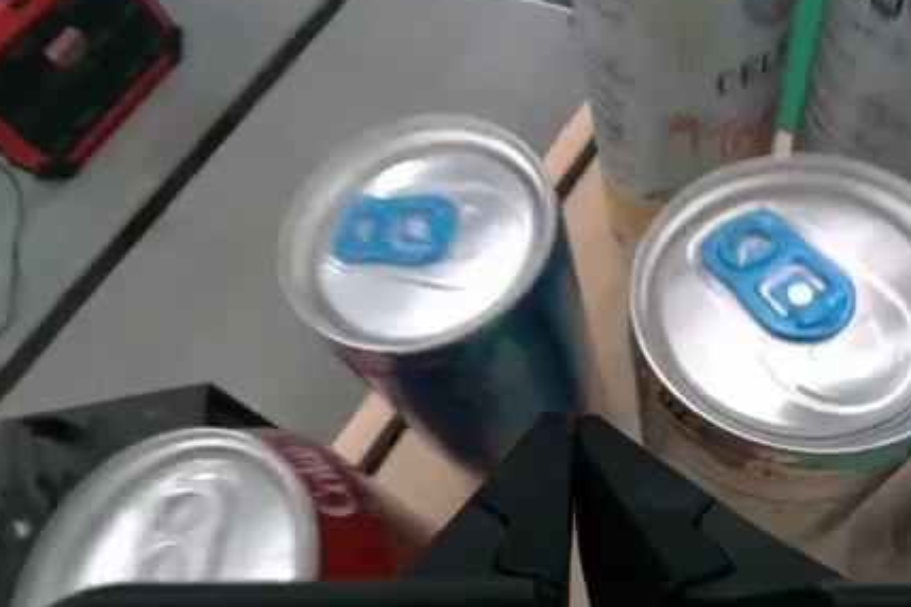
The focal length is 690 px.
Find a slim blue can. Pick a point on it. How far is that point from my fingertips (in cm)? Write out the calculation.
Where the fingertips would meet: pixel (568, 446), depth ~ 11.0 cm
Slim blue can: pixel (425, 266), depth ~ 12.1 cm
Forward = object depth - fingertip depth = 12.1 - 11.0 = 1.1 cm
Right of the fingertips ~ -2.4 cm
Down from the fingertips ~ -3.0 cm
Distance = sqrt(forward**2 + right**2 + down**2) = sqrt(1.1**2 + (-2.4)**2 + (-3.0)**2) = 4.0 cm
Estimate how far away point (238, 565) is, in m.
0.113
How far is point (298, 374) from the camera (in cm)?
131.1
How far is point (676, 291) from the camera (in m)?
0.109
